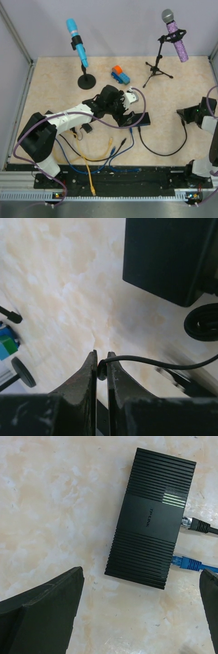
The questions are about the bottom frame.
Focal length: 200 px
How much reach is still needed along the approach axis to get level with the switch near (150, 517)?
roughly 7.9 cm
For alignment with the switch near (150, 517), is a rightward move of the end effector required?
yep
